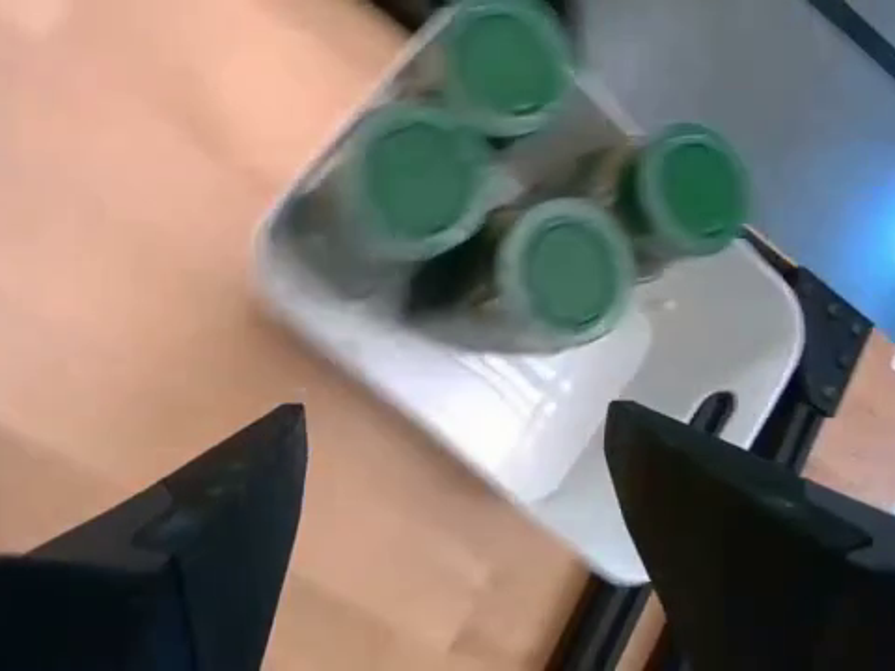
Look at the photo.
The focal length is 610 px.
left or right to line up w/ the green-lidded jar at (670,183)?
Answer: Right.
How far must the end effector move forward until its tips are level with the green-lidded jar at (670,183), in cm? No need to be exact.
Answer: ~10 cm.
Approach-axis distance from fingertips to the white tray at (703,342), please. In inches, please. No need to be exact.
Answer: ~7 in.
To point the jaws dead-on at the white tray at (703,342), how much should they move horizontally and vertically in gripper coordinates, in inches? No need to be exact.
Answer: Right by 5 in, then down by 2 in.
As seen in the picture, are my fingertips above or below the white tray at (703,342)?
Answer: Below.
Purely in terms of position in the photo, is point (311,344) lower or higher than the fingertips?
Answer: Higher.
